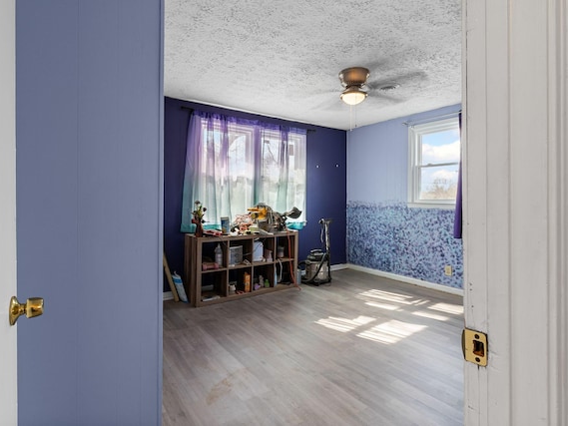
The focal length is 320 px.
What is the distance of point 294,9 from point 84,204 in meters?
1.70

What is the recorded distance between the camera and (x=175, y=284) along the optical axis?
11.9 ft

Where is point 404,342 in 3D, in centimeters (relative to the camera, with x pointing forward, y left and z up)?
(260, -98, -106)

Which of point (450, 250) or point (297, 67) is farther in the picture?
point (450, 250)

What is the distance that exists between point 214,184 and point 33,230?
3037mm

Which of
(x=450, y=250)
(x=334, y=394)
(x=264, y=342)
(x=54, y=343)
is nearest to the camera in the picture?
(x=54, y=343)

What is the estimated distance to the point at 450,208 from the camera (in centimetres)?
410

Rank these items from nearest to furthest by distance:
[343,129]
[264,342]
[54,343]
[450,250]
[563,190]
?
[563,190] < [54,343] < [264,342] < [450,250] < [343,129]

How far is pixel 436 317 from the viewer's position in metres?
3.19

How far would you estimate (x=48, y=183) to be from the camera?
38.5 inches

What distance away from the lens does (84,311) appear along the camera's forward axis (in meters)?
1.05

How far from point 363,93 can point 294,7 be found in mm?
1344

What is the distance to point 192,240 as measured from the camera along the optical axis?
359cm

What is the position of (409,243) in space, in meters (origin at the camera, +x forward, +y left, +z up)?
(4.53, -1.78, -0.44)

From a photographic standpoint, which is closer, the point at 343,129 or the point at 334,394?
the point at 334,394

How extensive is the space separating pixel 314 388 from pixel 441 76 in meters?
2.96

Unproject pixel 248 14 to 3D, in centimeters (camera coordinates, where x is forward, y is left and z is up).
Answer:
(201, 23, 127)

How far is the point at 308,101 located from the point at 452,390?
3136 mm

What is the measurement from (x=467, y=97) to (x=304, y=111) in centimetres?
385

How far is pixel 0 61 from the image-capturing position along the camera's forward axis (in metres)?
0.57

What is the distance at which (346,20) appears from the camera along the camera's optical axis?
6.86 feet

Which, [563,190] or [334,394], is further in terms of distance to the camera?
[334,394]

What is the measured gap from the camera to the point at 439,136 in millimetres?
4278
